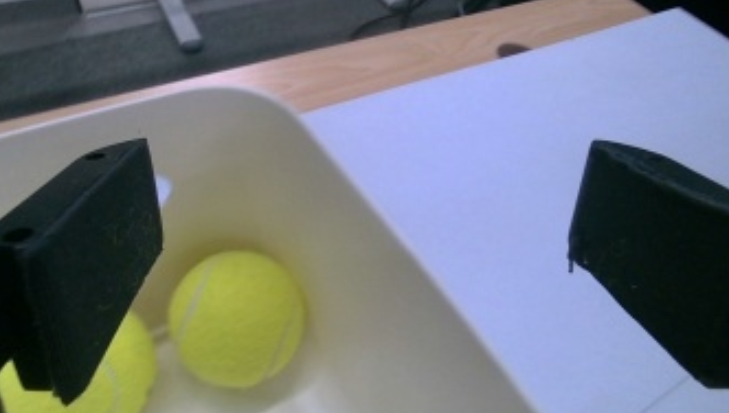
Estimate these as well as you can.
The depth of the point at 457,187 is 37 cm.
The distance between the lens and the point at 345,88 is 45 cm.
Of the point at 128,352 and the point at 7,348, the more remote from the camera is the point at 128,352.
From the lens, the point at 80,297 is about 7 cm away.
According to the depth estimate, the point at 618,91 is 49 cm from the camera.
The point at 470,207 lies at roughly 36 cm from the camera.
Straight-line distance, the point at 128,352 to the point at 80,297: 17 cm.
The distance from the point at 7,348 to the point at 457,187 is 33 cm.
